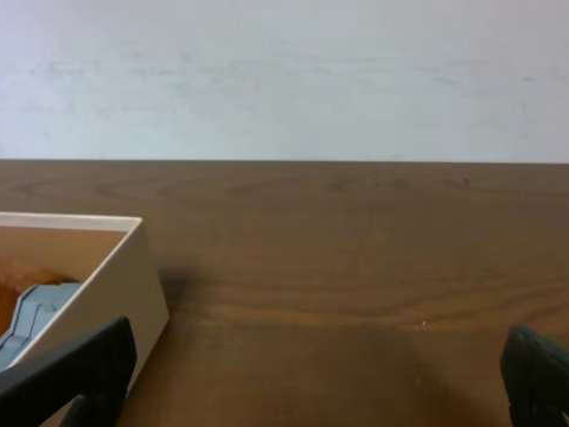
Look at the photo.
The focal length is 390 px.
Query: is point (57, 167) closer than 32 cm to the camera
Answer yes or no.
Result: no
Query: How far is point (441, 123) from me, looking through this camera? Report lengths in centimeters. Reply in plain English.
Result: Point (441, 123) lies at roughly 54.8 cm from the camera.
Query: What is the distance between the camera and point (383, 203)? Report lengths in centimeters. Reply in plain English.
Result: The z-distance from the camera to point (383, 203) is 48.7 cm.
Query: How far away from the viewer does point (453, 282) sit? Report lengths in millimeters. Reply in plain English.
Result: The distance from the camera to point (453, 282) is 352 mm.
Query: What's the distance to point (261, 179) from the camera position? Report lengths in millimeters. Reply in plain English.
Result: The depth of point (261, 179) is 560 mm.
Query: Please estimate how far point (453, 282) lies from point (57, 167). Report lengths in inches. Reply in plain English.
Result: The segment joining point (453, 282) and point (57, 167) has a length of 23.7 in.
